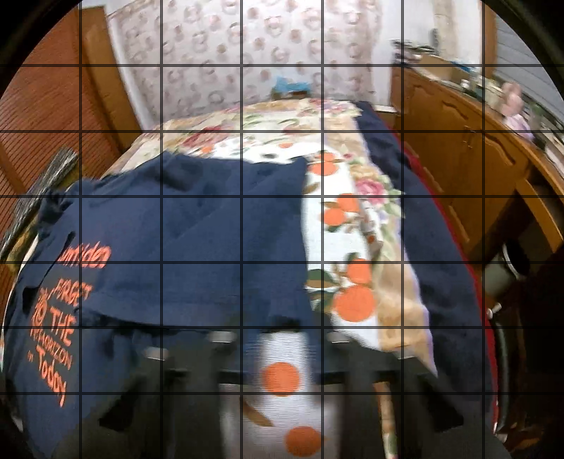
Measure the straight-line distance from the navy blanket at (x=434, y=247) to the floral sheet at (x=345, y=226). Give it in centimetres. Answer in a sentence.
They're about 46.0cm apart.
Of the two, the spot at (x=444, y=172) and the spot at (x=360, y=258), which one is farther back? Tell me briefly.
The spot at (x=444, y=172), by depth.
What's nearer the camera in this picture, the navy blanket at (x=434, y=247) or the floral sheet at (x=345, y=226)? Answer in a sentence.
The floral sheet sits closer.
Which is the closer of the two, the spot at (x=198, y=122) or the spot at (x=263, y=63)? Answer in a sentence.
The spot at (x=198, y=122) is closer to the camera.
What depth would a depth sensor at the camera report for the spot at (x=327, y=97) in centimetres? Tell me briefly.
Somewhere near 156.0cm.
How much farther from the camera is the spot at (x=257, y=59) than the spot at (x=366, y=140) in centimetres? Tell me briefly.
55.8cm behind.
